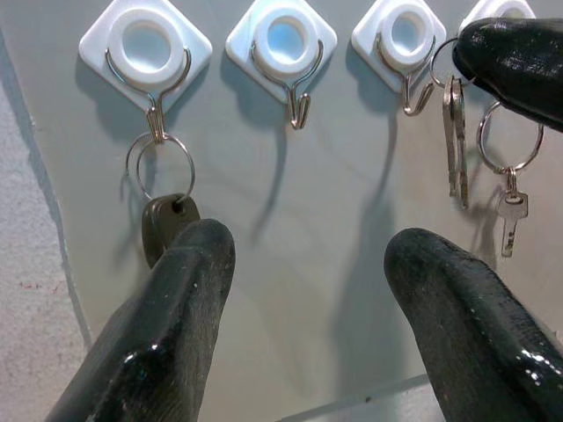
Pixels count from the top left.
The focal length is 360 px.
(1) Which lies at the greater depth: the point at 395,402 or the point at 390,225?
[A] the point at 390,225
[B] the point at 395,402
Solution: B
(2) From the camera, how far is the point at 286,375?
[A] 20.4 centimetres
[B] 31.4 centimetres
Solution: A
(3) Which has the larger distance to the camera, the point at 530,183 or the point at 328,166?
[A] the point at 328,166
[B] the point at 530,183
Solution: B
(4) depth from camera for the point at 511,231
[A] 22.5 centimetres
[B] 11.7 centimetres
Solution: A
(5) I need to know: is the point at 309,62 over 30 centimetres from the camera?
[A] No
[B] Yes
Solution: A
